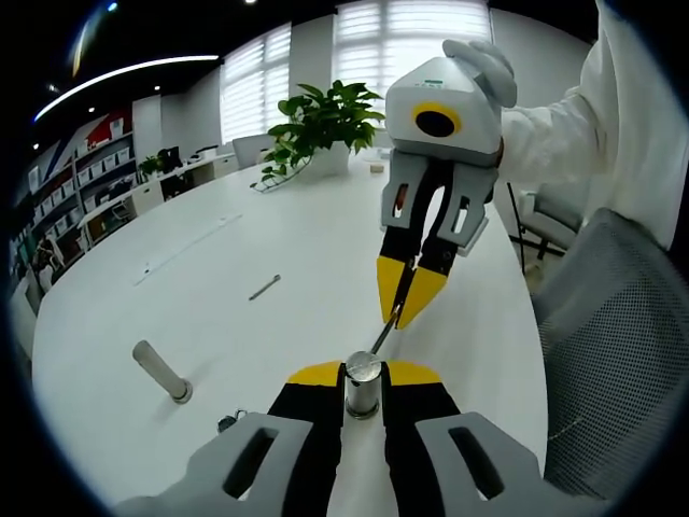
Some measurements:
Is the spot at (235,257) farther from the camera than the spot at (248,93), or is it the other way around? Use a full sentence.
In terms of distance to the camera, between the spot at (235,257) and the spot at (248,93) the larger belongs to the spot at (248,93).
Is the spot at (448,99) farther from the camera than the spot at (272,82), or is it the other way around? Use a full sentence.
In terms of distance to the camera, between the spot at (448,99) and the spot at (272,82) the larger belongs to the spot at (272,82).
Is the spot at (258,127) farther from the camera than the spot at (286,130), or is it the other way around? Use a full sentence.
In terms of distance to the camera, between the spot at (258,127) and the spot at (286,130) the larger belongs to the spot at (258,127).
Looking at this photo, what's the depth of the spot at (351,420)? Round it. Use a full sentence.
In this image, the depth of the spot at (351,420) is roughly 0.14 m.
Can you measure the spot at (235,257) to the spot at (272,82)? Round it. Use a full sentence.
The vector from the spot at (235,257) to the spot at (272,82) has a length of 3.33 m.
